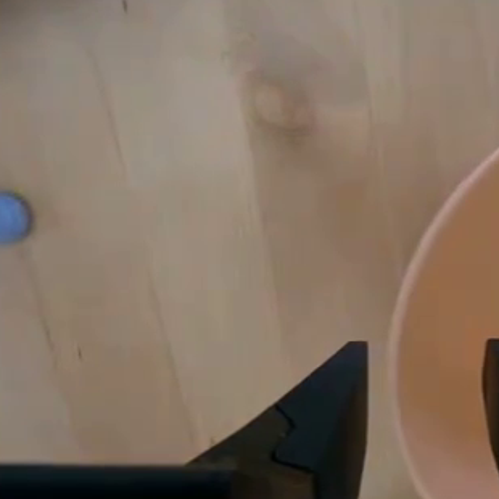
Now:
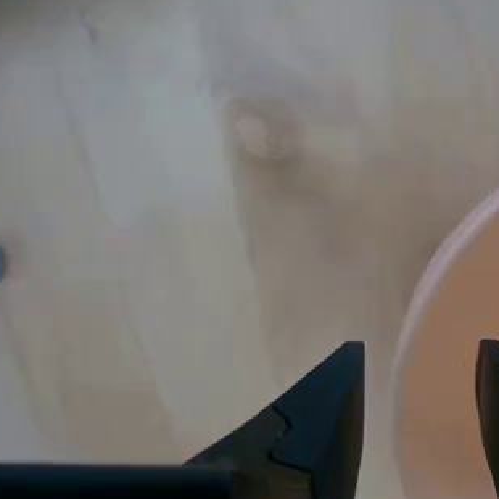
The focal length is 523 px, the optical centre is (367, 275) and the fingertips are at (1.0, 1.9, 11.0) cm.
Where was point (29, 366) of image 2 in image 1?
[50, 323]
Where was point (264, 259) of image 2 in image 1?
[276, 232]
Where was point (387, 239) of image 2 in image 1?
[390, 211]
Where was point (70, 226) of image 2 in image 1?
[95, 187]
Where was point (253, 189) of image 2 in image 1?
[269, 158]
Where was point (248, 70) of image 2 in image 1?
[268, 42]
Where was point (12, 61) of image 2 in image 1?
[46, 29]
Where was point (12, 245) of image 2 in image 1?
[39, 202]
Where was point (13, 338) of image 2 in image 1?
[36, 295]
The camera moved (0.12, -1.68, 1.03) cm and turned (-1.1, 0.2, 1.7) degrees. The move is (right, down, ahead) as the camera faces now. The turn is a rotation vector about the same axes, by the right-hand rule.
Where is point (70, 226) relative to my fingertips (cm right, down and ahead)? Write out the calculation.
Match in image 1: (95, 187)
Lens distortion: small
With the camera's turn undone = (95, 187) rotated by (1.1, -0.2, -1.7) degrees = (89, 185)
Parallax in y = 185 - 226 = -41 px
Pixels from centre = 185 - 275 = -90 px
Depth = (focal length × move down - pixels from centre × move ahead) / parallax = (523 × (-1.68) - (-90) × 1.03) / (-41) = (-878.64 - (-92.7)) / (-41) = -785.94 / (-41) = 19.2 cm
Right of the camera = (x - centre x) × depth / focal length = (70 - 367) × 19.2 / 523 = -10.9 cm
Down from the camera = (y - centre y) × depth / focal length = (226 - 275) × 19.2 / 523 = -1.8 cm
From the fingertips = (right, down, depth) - fingertips = (-10.9, -1.8, 19.2) - (1.0, 1.9, 11.0) = (-11.9, -3.7, 8.2) cm
If I closed now, would that point be between the fingertips? no
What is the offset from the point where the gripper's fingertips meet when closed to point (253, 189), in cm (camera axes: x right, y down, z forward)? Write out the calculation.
Match in image 1: (269, 158)
Lens distortion: small
With the camera's turn undone = (269, 158) rotated by (1.1, -0.2, -1.7) degrees = (263, 150)
Parallax in y = 150 - 189 = -39 px
Pixels from centre = 150 - 275 = -125 px
Depth = (focal length × move down - pixels from centre × move ahead) / parallax = (523 × (-1.68) - (-125) × 1.03) / (-39) = (-878.64 - (-128.75)) / (-39) = -749.89 / (-39) = 19.2 cm
Right of the camera = (x - centre x) × depth / focal length = (253 - 367) × 19.2 / 523 = -4.2 cm
Down from the camera = (y - centre y) × depth / focal length = (189 - 275) × 19.2 / 523 = -3.2 cm
From the fingertips = (right, down, depth) - fingertips = (-4.2, -3.2, 19.2) - (1.0, 1.9, 11.0) = (-5.2, -5.1, 8.2) cm
If I closed now, would that point be between the fingertips? no
